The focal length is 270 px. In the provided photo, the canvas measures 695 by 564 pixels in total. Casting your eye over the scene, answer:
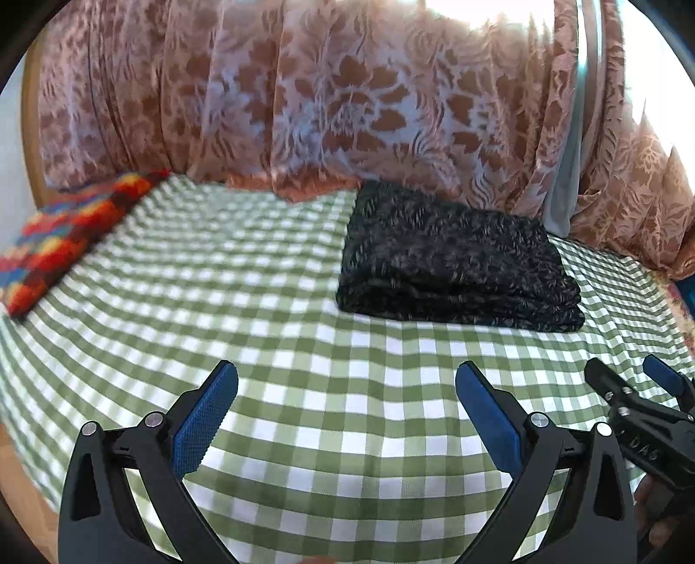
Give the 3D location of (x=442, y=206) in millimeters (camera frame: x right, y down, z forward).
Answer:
(128, -112, 334)

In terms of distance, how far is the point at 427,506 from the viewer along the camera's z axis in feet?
0.37

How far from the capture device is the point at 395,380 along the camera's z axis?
0.612ft

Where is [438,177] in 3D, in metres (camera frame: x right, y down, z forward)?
(0.164, -0.203, 0.436)

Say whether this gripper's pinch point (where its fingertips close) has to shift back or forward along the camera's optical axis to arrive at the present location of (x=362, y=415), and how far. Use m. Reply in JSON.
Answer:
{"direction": "forward", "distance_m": 0.032}

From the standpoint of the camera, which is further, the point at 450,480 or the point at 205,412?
the point at 450,480

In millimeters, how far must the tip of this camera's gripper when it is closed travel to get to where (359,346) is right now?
77

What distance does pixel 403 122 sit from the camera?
36.4cm

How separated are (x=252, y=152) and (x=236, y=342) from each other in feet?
1.20

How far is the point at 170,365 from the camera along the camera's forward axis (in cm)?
17.6

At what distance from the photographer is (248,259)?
0.920 ft

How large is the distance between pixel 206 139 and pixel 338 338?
0.42 m

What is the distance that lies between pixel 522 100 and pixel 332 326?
471 millimetres

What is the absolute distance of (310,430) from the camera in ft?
0.49

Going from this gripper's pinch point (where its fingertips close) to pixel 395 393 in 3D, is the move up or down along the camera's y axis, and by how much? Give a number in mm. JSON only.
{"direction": "down", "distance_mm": 39}

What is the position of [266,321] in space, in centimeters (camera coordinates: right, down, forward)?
(-6.8, 2.7, 21.8)

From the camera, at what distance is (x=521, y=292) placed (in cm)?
21.8

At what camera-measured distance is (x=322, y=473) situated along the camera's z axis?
0.13m

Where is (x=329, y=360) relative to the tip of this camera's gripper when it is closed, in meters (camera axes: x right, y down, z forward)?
(-0.013, 0.018, 0.063)

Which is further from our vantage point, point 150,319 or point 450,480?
point 150,319

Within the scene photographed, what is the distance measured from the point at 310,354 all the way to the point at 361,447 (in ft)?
0.26

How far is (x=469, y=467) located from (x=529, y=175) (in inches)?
17.72

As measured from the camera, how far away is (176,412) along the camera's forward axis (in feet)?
0.22

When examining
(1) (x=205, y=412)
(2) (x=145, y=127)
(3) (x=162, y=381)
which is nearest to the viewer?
(1) (x=205, y=412)

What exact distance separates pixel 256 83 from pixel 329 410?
453 mm

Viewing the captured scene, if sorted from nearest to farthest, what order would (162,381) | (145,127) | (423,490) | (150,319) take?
(423,490) < (162,381) < (150,319) < (145,127)
